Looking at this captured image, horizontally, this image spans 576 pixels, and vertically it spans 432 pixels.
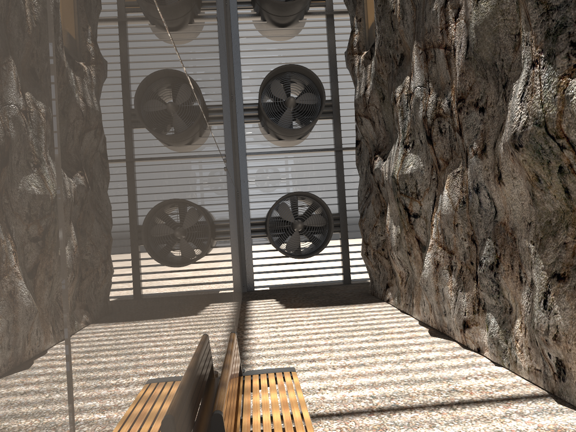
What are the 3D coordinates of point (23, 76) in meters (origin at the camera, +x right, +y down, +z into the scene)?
(-0.39, -0.21, 0.74)

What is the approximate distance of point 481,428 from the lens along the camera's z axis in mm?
3771

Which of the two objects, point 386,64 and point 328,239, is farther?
point 328,239

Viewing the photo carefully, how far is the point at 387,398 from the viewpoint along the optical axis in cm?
454

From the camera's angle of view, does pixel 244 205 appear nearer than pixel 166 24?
No

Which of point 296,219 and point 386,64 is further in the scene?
point 296,219

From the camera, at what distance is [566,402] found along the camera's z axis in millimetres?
4184

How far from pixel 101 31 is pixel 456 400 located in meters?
4.26

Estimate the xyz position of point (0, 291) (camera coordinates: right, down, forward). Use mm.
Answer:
(-367, 97, 637)

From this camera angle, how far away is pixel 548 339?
4.24 m

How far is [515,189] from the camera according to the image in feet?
15.8

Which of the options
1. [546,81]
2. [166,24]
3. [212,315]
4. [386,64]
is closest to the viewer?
[166,24]

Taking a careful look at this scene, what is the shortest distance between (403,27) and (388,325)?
4614mm

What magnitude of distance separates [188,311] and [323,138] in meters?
11.2

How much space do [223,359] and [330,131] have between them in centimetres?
976

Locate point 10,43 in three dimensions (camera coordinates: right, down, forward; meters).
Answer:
(-0.39, -0.24, 0.71)

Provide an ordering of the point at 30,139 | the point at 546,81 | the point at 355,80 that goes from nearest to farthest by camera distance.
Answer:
the point at 30,139 < the point at 546,81 < the point at 355,80

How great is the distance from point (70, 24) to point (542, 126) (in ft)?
12.9

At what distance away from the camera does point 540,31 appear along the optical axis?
160 inches

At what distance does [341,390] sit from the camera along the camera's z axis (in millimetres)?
4831

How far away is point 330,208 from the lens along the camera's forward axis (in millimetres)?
13372

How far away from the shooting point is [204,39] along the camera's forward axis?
4431 millimetres

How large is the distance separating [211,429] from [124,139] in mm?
1494
